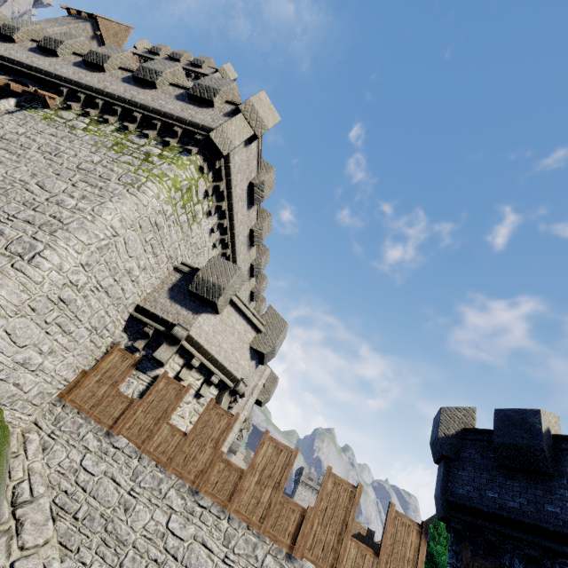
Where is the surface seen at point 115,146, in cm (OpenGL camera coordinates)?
(-613, 499, -1034)

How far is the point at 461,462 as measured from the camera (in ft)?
33.2

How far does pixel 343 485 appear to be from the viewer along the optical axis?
8.13 meters

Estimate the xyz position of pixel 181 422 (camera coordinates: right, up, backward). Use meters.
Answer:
(-3.63, -4.89, -10.06)

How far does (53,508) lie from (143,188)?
9.16 meters

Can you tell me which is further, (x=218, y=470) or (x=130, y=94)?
(x=130, y=94)

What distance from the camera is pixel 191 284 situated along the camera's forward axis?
35.4 ft

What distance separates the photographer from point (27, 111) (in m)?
11.3

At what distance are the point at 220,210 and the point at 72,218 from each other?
6.24 metres

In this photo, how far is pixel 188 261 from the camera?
12547mm

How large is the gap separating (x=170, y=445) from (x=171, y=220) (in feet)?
24.4

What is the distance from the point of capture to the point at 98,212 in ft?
26.9

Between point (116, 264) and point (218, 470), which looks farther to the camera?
point (116, 264)

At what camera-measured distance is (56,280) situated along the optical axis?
7.34 meters

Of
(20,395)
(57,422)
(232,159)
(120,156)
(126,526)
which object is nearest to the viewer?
(126,526)

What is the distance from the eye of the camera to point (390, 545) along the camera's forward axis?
7445 mm

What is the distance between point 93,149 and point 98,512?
1123 cm

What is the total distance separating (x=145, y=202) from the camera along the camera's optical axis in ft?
29.9

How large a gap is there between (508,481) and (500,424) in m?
1.60

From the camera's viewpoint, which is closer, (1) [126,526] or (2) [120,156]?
(1) [126,526]

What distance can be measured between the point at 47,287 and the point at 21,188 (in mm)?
3752

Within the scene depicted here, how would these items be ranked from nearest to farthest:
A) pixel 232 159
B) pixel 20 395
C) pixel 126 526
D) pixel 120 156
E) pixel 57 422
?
pixel 126 526, pixel 20 395, pixel 57 422, pixel 120 156, pixel 232 159

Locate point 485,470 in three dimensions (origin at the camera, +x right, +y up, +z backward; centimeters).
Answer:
(669, -619, -941)
